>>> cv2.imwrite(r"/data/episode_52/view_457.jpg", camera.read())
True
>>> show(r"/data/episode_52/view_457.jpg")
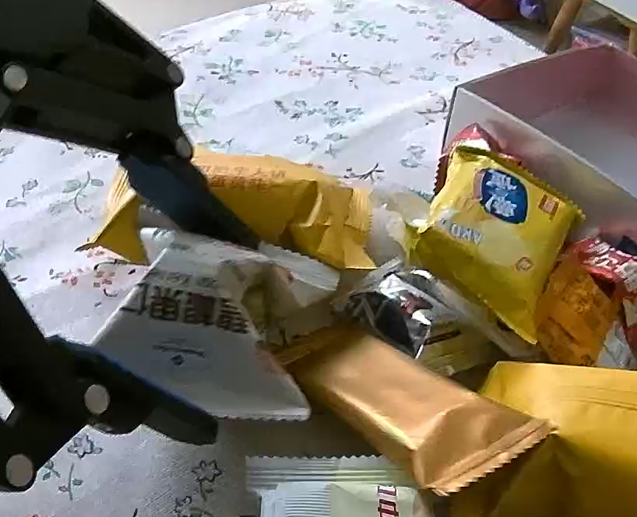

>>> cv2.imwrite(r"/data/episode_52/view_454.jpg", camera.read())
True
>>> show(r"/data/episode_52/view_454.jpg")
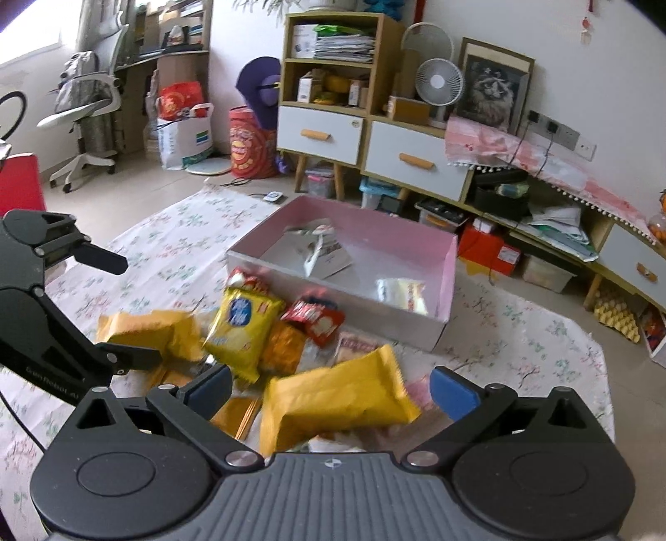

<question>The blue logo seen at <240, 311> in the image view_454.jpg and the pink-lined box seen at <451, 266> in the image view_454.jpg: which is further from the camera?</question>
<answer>The pink-lined box</answer>
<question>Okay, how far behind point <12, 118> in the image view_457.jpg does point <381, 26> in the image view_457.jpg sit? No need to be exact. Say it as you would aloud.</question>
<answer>Thirty-one centimetres</answer>
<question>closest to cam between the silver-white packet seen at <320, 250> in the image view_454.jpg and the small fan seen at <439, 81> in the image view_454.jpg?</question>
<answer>The silver-white packet</answer>
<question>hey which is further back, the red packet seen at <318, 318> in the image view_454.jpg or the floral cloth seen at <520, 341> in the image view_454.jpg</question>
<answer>The floral cloth</answer>
